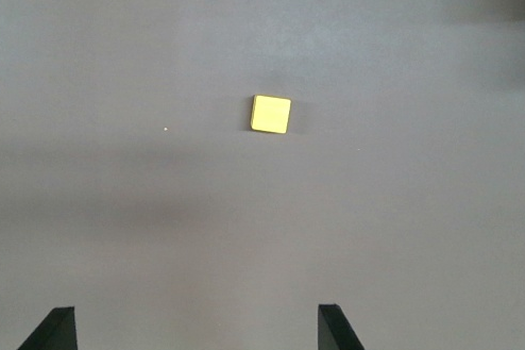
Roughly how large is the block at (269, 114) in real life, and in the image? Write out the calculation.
Actual size ≈ 5.7 cm
Edge pixels: (250, 111), (289, 117)
Size in the image = sqrt((289 - 250)^2 + (117 - 111)^2) = 39 px
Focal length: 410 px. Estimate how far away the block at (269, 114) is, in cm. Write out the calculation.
Distance from the camera = focal length * actual size / size in the image = 410 * 5.7 / 39 = 59.9 cm
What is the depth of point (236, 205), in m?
0.671
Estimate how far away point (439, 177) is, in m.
0.652
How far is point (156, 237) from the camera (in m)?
0.685
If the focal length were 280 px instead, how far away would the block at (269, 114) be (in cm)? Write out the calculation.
Distance from the camera = focal length * actual size / size in the image = 280 * 5.7 / 39 = 40.9 cm
